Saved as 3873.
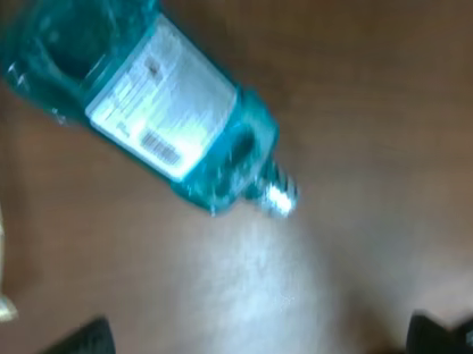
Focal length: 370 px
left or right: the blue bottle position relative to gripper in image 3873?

Left.

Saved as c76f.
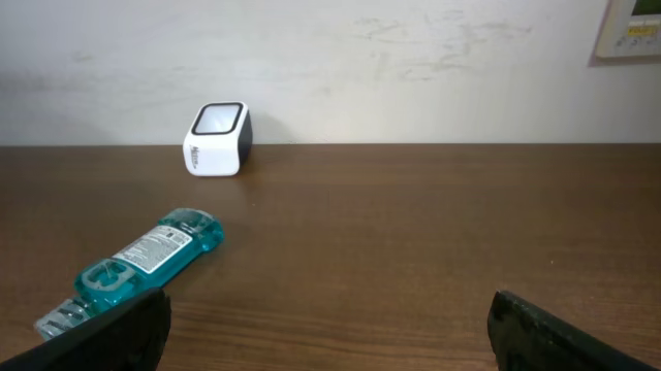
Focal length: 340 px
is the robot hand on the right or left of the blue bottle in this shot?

Right.

